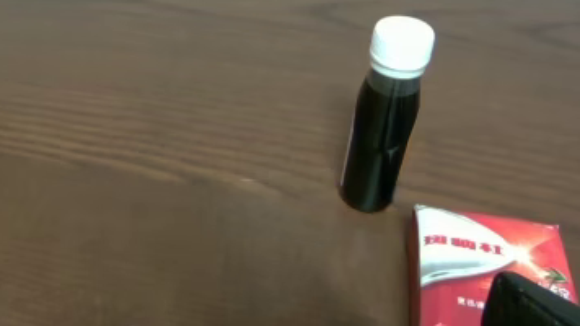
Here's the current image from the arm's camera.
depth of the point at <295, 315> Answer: Roughly 27.4 cm.
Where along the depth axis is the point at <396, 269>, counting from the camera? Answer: 30.0 cm or so.
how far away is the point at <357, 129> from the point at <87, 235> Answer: I'd say 16.5 cm.
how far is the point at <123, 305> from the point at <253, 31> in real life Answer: roughly 29.0 cm
